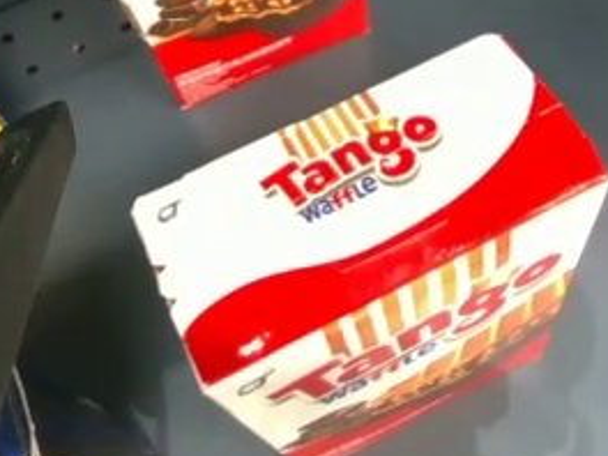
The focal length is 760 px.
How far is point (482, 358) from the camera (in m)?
0.238
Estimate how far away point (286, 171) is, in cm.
17.1
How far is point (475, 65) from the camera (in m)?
0.180
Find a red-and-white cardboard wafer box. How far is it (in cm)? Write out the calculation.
Pixel: (365, 247)
Opposite edges: (189, 354), (595, 151)
Apparent size = sqrt((595 - 189)^2 + (354 - 151)^2) = 454 px
Actual size: about 9.6 cm
Depth = focal length * actual size / apparent size = 760 * 9.6 / 454 = 16.1 cm
